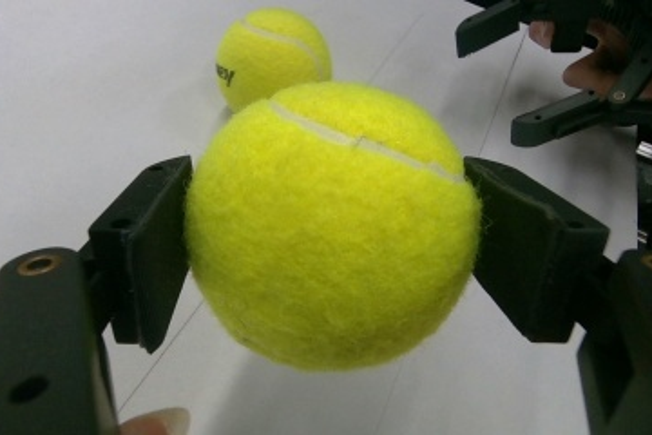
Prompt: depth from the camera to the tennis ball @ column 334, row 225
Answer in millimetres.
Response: 76 millimetres

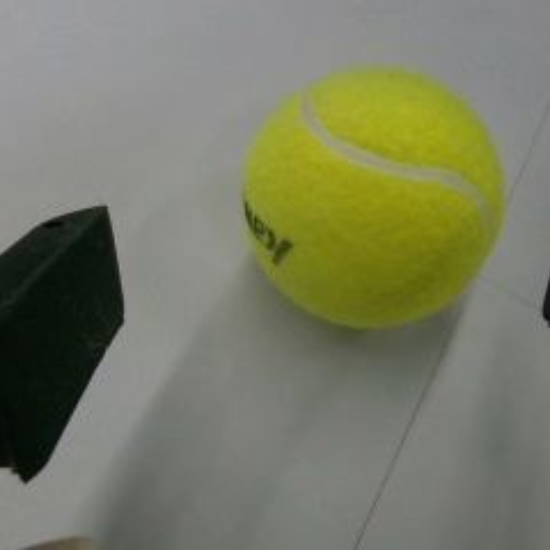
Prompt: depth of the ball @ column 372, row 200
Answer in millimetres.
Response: 101 millimetres

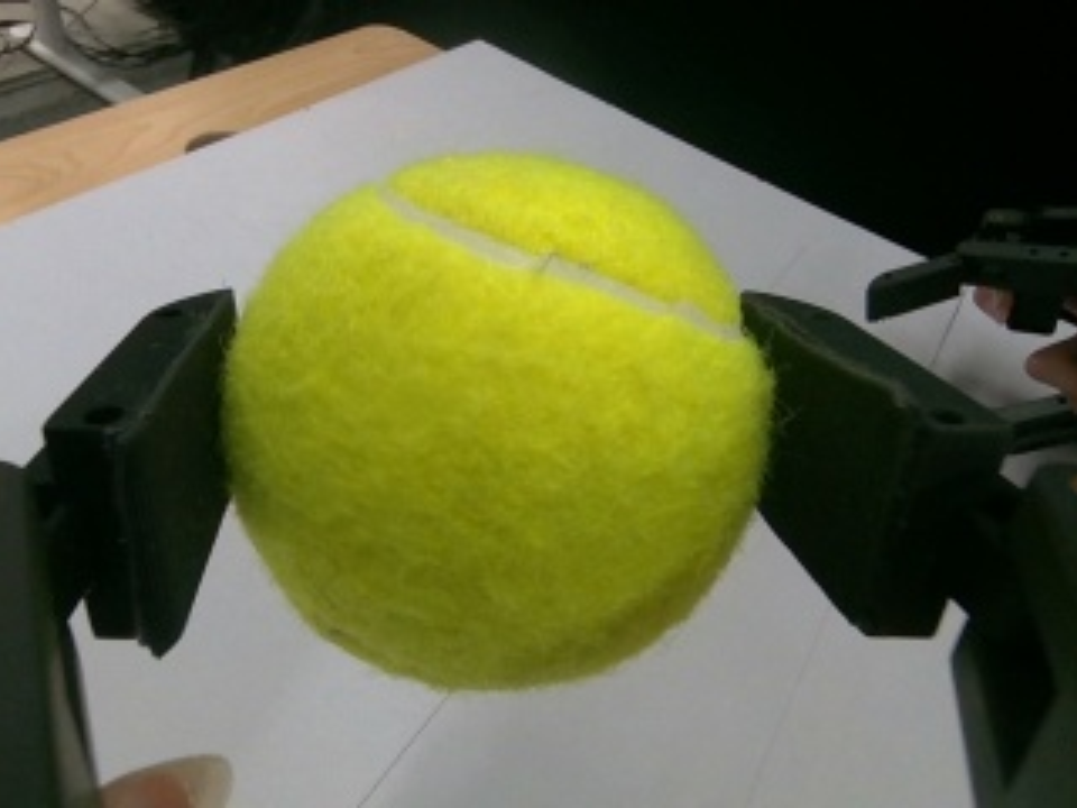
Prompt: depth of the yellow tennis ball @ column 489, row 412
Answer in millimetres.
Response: 75 millimetres

